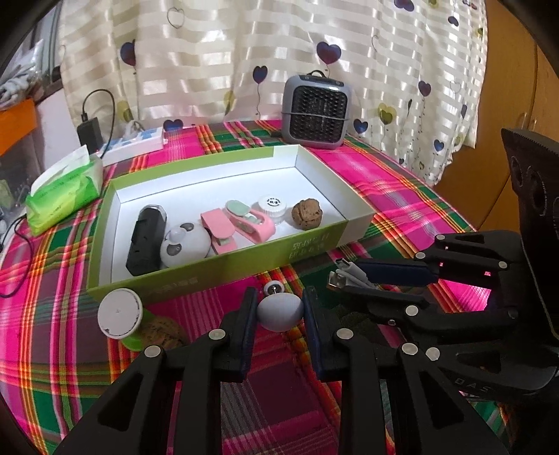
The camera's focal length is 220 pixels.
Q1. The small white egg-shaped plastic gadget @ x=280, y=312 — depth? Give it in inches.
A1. Approx. 4.1 in.

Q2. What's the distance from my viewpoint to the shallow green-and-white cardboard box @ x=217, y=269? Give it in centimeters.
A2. Approx. 13.9 cm.

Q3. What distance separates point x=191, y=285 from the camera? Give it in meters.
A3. Approx. 0.138 m.

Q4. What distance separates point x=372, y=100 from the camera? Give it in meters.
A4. Approx. 0.493 m.

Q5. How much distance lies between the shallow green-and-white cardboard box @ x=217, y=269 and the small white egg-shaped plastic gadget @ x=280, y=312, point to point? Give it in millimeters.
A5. Approx. 58 mm.

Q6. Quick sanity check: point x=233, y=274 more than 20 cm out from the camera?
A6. No.

